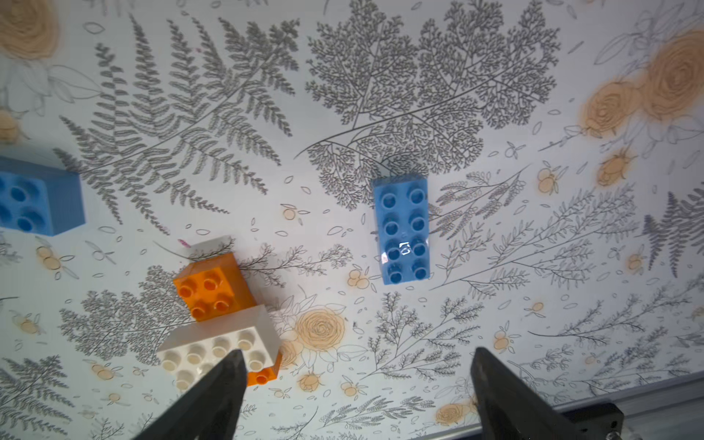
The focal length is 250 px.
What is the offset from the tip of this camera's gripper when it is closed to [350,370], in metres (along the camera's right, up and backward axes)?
(-0.005, -0.070, -0.117)

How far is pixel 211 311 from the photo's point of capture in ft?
0.526

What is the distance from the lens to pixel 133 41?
126mm

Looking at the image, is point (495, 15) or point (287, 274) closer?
point (495, 15)

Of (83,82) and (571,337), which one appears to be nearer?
(83,82)

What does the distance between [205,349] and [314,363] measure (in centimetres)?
9.1

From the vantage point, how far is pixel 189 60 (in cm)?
13.0

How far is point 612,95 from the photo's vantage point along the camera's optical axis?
0.490ft

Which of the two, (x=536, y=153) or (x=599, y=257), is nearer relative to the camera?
(x=536, y=153)

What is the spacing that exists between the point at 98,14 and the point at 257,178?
4.00 inches

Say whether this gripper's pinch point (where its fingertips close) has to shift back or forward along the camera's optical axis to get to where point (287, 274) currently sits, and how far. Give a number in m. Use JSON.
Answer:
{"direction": "forward", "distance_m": 0.082}

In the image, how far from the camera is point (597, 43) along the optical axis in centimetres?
13.9

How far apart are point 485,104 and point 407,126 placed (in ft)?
0.155

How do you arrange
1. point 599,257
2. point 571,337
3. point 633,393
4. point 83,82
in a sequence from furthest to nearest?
point 633,393 → point 571,337 → point 599,257 → point 83,82

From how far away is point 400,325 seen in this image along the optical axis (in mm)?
199

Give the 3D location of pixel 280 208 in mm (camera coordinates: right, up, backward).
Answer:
(-49, 8, -161)

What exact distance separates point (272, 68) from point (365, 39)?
0.173 ft

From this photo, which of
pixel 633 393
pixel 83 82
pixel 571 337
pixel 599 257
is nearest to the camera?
pixel 83 82

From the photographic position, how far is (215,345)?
14.6 cm

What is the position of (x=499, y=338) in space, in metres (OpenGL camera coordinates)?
(0.123, -0.094, -0.211)

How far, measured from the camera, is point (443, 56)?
0.137 meters

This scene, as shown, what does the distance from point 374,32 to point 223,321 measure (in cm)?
18.2

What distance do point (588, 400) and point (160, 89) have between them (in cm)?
42.7

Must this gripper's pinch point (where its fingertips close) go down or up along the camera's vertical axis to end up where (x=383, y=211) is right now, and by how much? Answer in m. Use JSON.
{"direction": "up", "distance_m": 0.056}

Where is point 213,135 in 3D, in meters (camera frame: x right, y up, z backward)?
(-0.083, 0.047, -0.143)

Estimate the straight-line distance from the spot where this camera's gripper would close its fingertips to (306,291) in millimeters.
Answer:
96

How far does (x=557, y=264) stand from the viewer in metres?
0.189
